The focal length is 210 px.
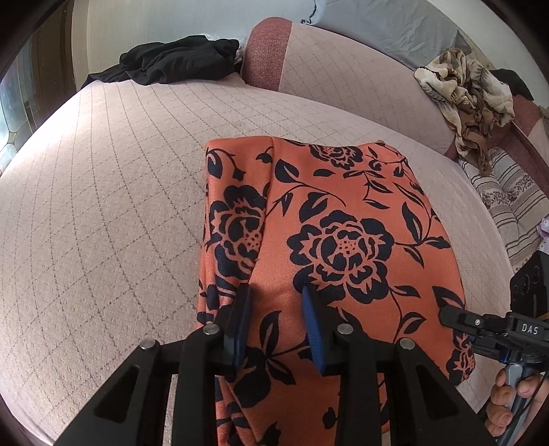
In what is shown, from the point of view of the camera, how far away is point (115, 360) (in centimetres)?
9.3

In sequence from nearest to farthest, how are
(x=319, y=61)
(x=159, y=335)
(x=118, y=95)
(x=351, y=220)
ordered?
(x=159, y=335) < (x=351, y=220) < (x=118, y=95) < (x=319, y=61)

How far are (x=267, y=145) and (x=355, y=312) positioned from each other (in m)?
0.147

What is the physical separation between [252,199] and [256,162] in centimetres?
3.6

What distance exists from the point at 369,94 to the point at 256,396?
0.636 m

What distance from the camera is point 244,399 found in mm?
79

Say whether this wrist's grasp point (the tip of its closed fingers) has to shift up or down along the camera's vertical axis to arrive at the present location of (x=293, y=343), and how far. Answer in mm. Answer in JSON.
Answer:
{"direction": "down", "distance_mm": 21}

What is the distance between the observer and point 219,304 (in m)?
0.110

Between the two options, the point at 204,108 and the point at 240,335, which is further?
the point at 204,108

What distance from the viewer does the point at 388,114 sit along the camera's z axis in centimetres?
46.6

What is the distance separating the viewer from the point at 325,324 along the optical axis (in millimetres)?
82

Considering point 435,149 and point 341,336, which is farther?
point 435,149

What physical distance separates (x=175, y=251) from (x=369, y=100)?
1.925 feet

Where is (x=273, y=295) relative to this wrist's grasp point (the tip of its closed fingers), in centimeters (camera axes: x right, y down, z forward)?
(0.0, -0.2, -1.7)

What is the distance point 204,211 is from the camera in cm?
18.2

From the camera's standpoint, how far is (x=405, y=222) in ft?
0.502

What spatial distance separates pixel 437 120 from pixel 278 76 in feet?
1.710

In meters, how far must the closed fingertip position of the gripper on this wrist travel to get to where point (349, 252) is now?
0.055

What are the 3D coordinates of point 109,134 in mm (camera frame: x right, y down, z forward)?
(-246, -151, 217)

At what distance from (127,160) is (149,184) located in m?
0.060

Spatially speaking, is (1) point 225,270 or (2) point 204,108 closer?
(1) point 225,270

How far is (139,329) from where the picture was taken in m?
0.112

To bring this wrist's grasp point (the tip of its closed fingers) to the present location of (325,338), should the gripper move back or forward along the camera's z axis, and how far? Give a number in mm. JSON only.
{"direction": "back", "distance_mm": 56}

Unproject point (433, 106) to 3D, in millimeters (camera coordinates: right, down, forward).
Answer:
(502, -407, 424)

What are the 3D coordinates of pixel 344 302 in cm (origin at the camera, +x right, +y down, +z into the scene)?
(4.2, 4.0, 11.7)

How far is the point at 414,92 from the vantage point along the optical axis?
411 millimetres

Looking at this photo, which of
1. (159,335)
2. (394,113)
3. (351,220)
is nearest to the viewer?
(159,335)
